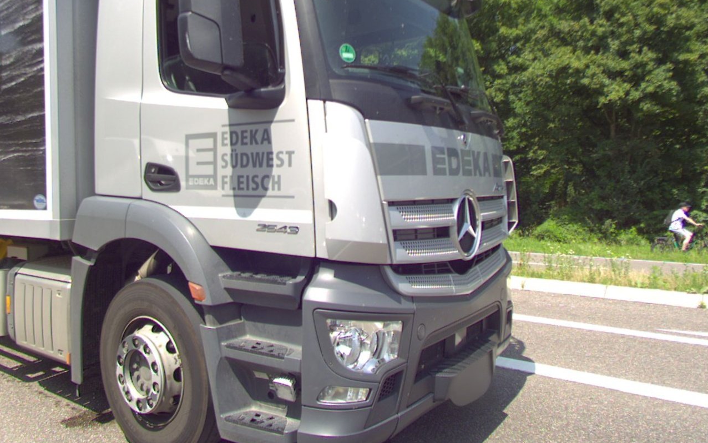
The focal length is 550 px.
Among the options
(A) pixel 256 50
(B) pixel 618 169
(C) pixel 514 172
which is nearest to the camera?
(C) pixel 514 172

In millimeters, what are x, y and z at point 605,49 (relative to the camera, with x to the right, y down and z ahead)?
(8663, -5885, 20439)

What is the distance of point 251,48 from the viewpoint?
429 centimetres

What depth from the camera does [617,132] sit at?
22.7 meters

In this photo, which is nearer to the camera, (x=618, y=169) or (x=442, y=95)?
(x=442, y=95)

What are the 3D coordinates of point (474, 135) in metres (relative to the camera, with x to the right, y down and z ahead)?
(0.64, -0.46, 3.12)

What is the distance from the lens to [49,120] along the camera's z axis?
319cm

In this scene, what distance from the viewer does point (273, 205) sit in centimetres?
239

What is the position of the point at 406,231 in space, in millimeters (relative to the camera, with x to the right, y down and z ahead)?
(226, 41, 2536)

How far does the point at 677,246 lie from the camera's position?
17.8 metres

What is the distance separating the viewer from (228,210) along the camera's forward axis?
253cm

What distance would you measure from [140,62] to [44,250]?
263 cm

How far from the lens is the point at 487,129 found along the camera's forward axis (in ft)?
11.2

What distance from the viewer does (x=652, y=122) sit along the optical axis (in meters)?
22.8

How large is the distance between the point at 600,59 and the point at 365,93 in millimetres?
19601

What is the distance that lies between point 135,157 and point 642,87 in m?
19.8

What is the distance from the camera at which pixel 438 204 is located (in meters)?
2.77

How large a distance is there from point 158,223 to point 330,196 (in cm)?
99

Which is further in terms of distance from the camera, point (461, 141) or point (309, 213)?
point (461, 141)

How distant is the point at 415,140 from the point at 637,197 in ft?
72.3

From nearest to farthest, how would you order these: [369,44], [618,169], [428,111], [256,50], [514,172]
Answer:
[369,44] → [428,111] → [514,172] → [256,50] → [618,169]

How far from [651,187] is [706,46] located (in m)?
5.35

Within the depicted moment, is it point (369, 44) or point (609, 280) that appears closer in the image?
point (369, 44)
